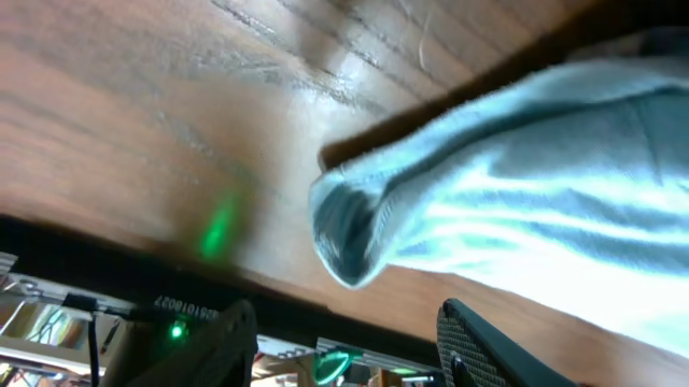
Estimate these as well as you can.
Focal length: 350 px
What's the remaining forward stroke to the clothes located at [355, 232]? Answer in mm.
38 millimeters
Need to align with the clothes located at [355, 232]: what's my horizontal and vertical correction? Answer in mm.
right by 4 millimeters, then up by 3 millimeters
